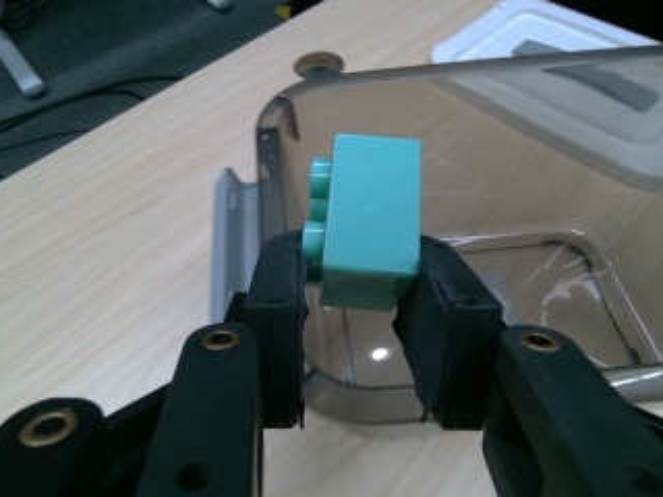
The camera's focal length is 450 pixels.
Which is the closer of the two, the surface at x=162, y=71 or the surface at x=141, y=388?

surface at x=141, y=388

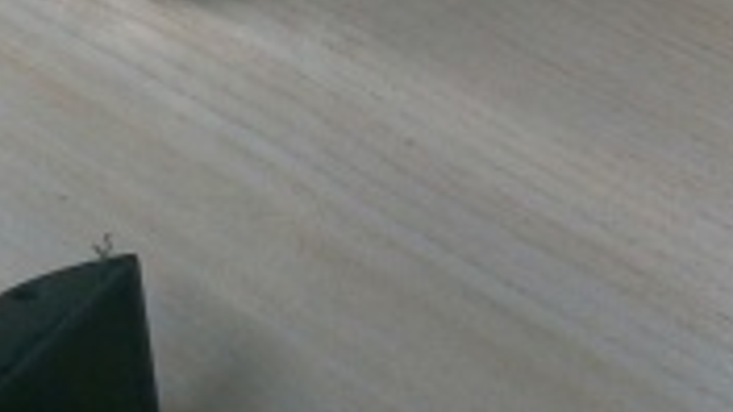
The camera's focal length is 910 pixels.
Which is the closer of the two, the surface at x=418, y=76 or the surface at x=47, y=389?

surface at x=47, y=389

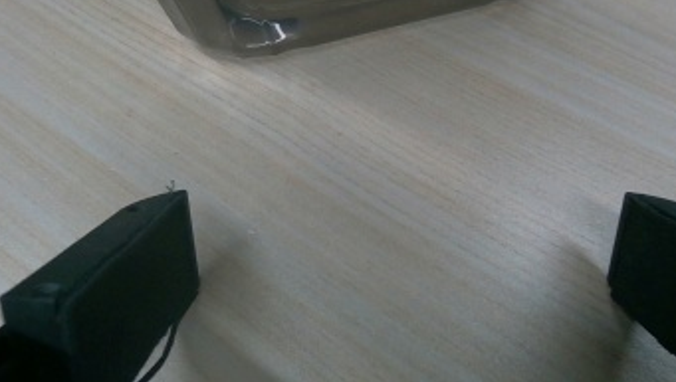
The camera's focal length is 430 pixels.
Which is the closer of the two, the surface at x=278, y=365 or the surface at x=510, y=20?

surface at x=278, y=365

